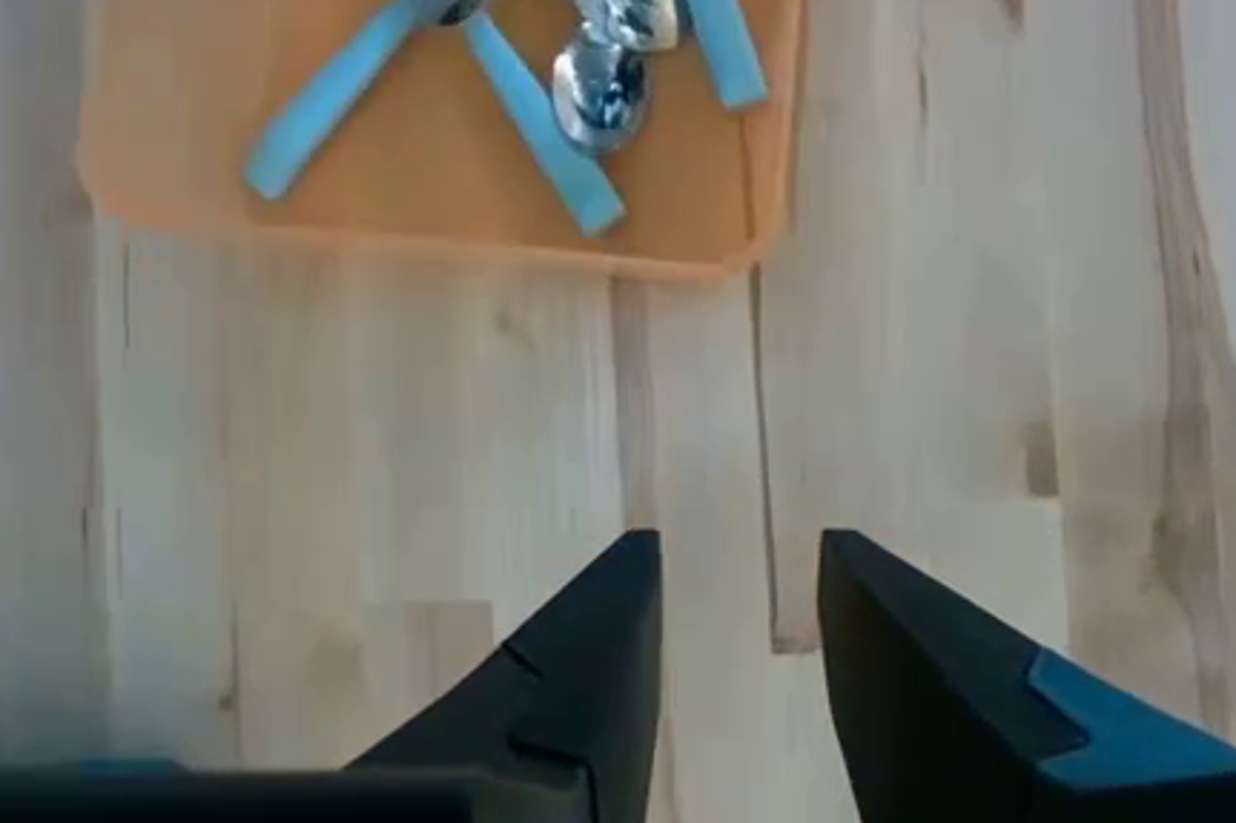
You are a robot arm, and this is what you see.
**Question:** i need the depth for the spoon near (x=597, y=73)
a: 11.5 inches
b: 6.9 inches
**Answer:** a

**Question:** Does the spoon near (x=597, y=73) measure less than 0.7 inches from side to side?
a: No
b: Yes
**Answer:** a

